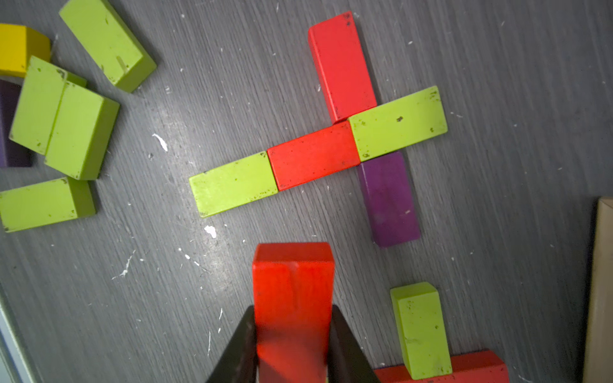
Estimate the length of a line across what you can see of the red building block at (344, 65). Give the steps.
Actual span ≈ 3.1 cm
Endpoints: (318, 74), (364, 60)
Span in pixels = √((364 − 318)² + (74 − 60)²) = 48 px
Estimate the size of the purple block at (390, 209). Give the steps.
Actual span ≈ 5.8 cm
Endpoints: (378, 157), (398, 243)
Span in pixels = √((398 − 378)² + (243 − 157)²) = 88 px
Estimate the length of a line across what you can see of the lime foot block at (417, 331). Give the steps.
Actual span ≈ 3.2 cm
Endpoints: (398, 335), (444, 326)
Span in pixels = √((444 − 398)² + (335 − 326)²) = 47 px
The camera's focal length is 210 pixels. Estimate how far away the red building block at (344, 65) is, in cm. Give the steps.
Depth = focal length × actual span / span in pixels = 210 × 3.1 / 48 = 13.6 cm
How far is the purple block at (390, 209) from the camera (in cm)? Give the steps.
Depth = focal length × actual span / span in pixels = 210 × 5.8 / 88 = 13.8 cm
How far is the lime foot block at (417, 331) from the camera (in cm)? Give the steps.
Depth = focal length × actual span / span in pixels = 210 × 3.2 / 47 = 14.3 cm
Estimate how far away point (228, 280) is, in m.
0.171
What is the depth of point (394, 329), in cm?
16.7
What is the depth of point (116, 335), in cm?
18.0
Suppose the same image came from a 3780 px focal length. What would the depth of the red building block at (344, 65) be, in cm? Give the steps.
Depth = focal length × actual span / span in pixels = 3780 × 3.1 / 48 = 244.1 cm
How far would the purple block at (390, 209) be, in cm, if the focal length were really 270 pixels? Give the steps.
Depth = focal length × actual span / span in pixels = 270 × 5.8 / 88 = 17.8 cm
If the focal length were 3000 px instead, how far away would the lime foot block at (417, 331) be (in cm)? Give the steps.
Depth = focal length × actual span / span in pixels = 3000 × 3.2 / 47 = 204.3 cm
